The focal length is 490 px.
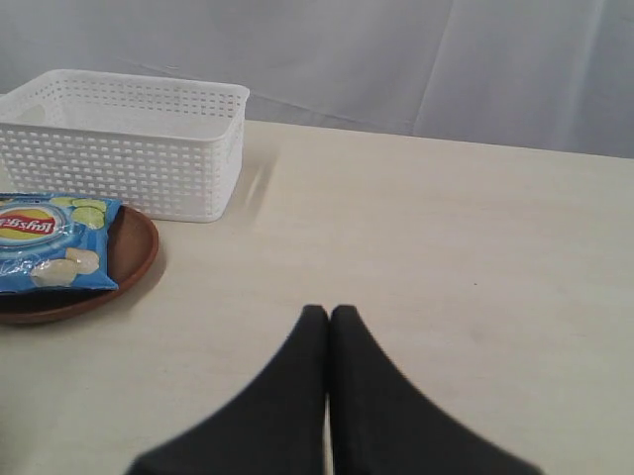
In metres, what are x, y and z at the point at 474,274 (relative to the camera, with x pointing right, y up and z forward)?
(0.136, -0.049, 0.423)

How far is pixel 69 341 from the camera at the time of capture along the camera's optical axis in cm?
33.2

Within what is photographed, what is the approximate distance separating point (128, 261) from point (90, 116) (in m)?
0.237

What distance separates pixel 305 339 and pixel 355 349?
0.010 metres

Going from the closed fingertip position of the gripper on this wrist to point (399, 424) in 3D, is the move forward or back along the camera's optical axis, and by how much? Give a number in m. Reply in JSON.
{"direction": "back", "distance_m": 0.053}

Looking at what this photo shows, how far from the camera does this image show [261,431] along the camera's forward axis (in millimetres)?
64

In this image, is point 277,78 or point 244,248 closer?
point 244,248

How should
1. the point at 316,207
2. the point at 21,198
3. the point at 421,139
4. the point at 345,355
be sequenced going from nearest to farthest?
the point at 345,355
the point at 21,198
the point at 316,207
the point at 421,139

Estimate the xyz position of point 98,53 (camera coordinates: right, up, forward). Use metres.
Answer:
(-0.396, 0.299, 0.897)

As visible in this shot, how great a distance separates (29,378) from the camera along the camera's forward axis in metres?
0.307

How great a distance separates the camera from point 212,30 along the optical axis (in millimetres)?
862

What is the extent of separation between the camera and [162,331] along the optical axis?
0.345 meters

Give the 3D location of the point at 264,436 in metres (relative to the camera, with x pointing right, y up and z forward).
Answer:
(-0.006, -0.028, 0.062)

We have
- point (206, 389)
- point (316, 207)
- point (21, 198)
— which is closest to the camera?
point (206, 389)

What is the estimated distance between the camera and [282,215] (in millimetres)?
481

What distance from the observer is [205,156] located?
0.418 m

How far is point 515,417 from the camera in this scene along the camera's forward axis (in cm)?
30.8

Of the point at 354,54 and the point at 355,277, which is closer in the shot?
the point at 355,277

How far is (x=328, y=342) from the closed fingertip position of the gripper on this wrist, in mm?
26

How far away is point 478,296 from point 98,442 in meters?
0.290

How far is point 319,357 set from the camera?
0.089 m

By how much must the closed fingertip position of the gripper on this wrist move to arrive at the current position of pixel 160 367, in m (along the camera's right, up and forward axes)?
(-0.102, -0.064, 0.200)

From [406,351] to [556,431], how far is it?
0.330ft

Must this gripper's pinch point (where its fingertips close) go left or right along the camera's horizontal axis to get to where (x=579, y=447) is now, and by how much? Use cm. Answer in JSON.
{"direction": "right", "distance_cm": 15.5}

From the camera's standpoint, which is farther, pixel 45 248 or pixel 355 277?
pixel 355 277

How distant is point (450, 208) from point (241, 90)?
25.8 centimetres

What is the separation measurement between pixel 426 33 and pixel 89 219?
2.060 ft
